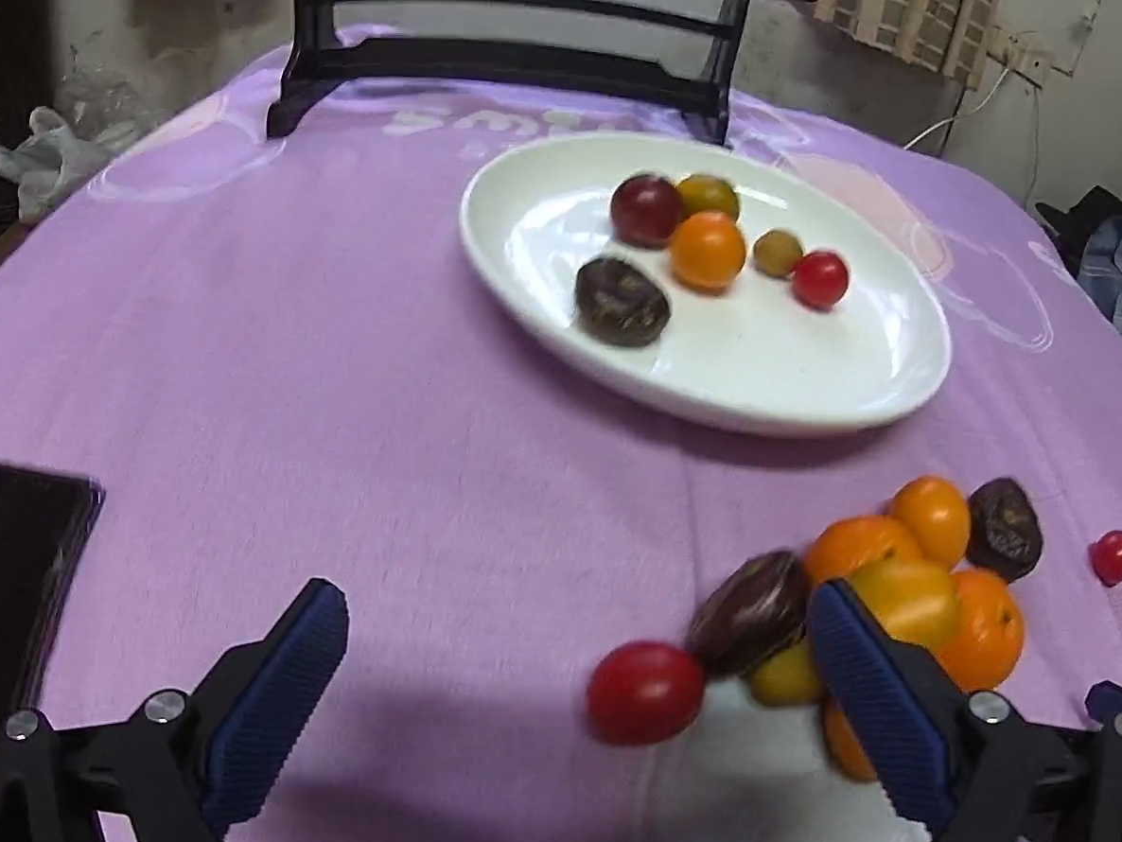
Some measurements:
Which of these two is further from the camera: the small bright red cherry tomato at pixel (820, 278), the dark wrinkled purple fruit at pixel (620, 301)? The small bright red cherry tomato
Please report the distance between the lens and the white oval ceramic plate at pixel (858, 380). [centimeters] About 25.6 cm
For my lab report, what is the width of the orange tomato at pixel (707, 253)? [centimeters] About 3.8 cm
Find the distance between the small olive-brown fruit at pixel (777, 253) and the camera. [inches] About 11.5 in
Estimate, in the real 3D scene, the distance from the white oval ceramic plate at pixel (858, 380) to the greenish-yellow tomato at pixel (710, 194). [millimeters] About 127 mm
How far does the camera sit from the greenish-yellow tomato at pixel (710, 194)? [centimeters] About 29.2 cm
